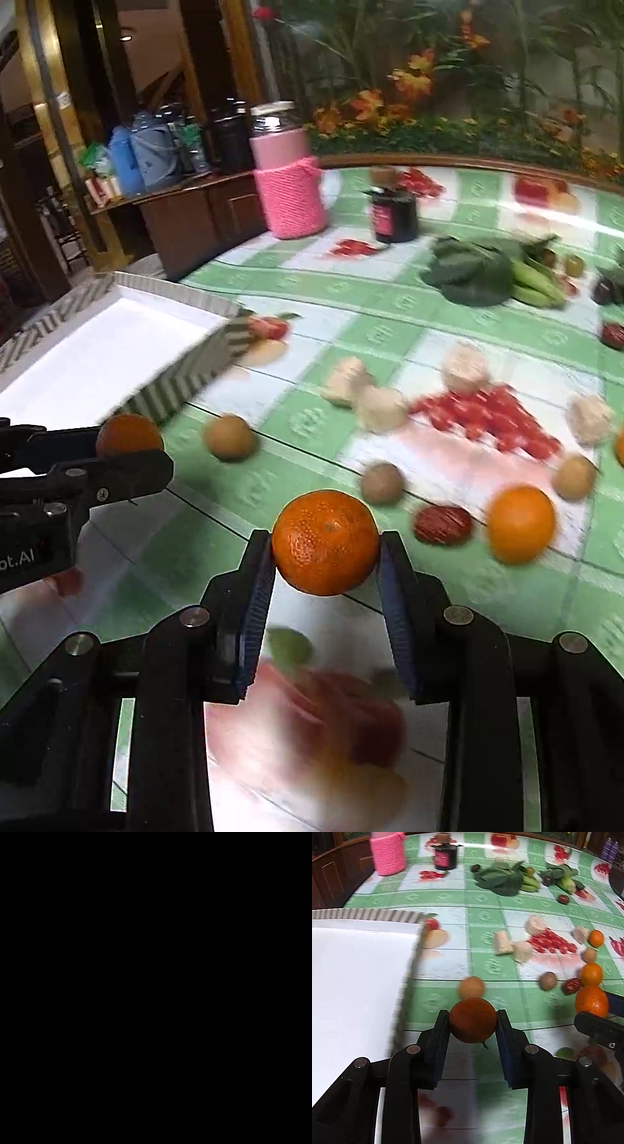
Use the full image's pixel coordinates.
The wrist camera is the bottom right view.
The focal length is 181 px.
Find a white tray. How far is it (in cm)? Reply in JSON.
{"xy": [319, 981], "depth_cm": 16.8}
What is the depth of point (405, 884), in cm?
32.9
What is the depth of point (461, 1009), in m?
0.11
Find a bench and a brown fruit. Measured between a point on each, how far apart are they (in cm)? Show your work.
Bench: pixel (481, 916), depth: about 27.3 cm
Brown fruit: pixel (471, 987), depth: about 17.3 cm
Offset in the image plane: about 9.9 cm
Depth offset = 27.3 - 17.3 = 10.0 cm
Distance = sqrt(offset in the image plane^2 + depth offset^2) = sqrt(9.9^2 + 10.0^2) = 14.1 cm
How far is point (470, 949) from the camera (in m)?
0.23
